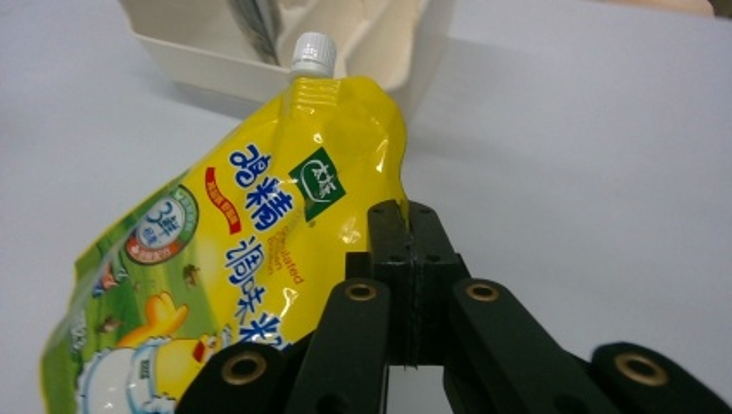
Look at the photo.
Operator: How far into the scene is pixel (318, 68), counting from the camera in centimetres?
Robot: 14.3 centimeters
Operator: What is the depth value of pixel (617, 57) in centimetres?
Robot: 29.0 centimeters
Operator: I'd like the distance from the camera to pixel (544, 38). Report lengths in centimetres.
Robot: 30.8 centimeters
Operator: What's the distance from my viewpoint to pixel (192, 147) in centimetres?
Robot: 27.6 centimeters
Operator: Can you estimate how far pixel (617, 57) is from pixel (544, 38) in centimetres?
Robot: 5.6 centimeters
